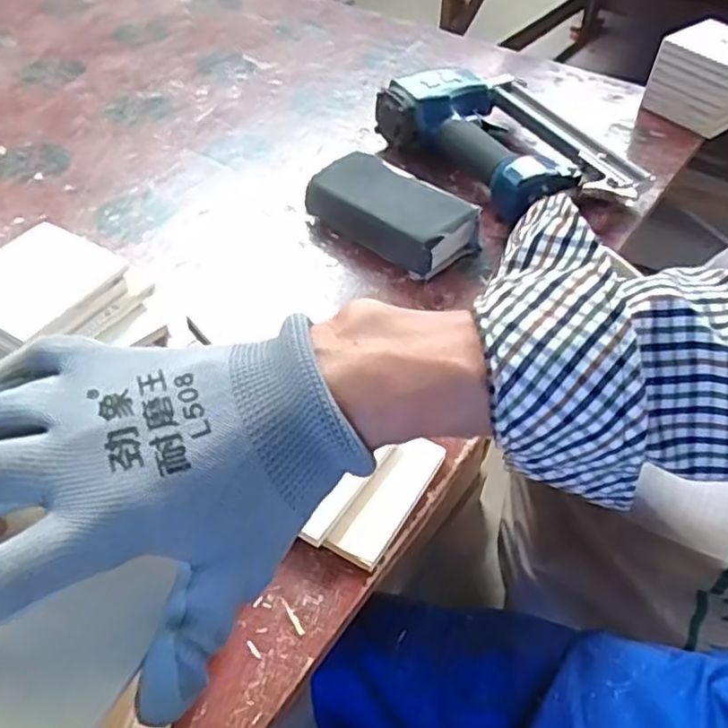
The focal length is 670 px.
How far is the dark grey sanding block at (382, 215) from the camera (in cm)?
57.6
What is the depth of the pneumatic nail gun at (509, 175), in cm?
63.9
